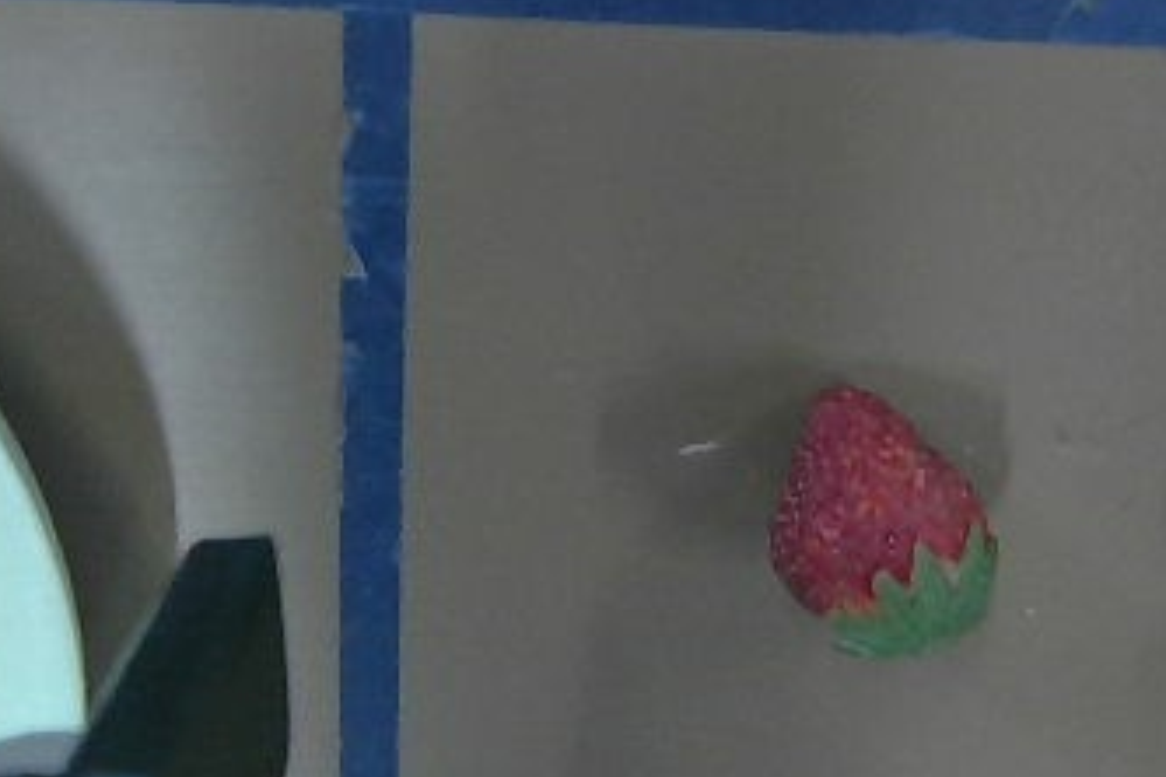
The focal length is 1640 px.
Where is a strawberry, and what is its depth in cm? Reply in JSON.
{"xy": [884, 547], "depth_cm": 23.1}
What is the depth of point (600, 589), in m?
0.263
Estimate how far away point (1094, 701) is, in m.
0.274
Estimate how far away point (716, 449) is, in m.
0.255
